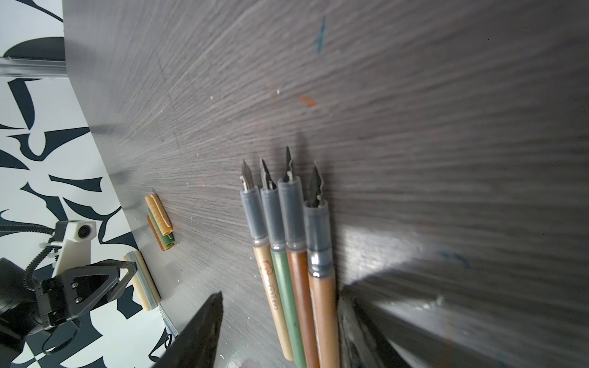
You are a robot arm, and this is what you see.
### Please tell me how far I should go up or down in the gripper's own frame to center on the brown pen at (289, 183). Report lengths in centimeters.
It's 5.0 centimeters up in the gripper's frame.

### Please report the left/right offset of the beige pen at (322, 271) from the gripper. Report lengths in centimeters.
Roughly 1.7 centimeters to the right.

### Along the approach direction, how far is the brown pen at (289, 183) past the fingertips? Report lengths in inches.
About 0.6 inches.

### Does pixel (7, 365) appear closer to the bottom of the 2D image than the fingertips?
Yes.

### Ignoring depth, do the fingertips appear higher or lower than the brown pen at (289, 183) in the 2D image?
In the 2D image, the fingertips appear lower than the brown pen at (289, 183).

